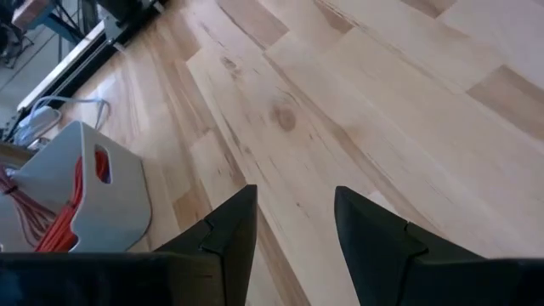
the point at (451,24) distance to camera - 22.7 centimeters
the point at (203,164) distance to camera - 30.0 centimeters
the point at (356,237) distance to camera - 8.3 centimeters
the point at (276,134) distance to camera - 26.8 centimeters
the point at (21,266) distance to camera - 3.4 centimeters
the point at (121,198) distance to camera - 28.1 centimeters
